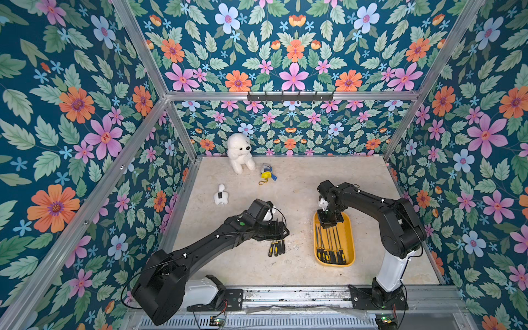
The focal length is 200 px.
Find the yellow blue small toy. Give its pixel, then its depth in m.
(266, 171), 1.099 m
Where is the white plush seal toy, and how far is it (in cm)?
(239, 147), 103.2 cm
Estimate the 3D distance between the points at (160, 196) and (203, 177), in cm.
24.1
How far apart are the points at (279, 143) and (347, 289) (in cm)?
80.5
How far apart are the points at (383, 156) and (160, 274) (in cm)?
125.3
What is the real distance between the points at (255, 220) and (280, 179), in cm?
49.7
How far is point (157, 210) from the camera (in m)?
0.930
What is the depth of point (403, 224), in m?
0.544
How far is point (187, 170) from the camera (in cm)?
122.4
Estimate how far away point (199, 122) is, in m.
1.084
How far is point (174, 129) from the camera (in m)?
1.072
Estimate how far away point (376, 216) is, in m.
0.558
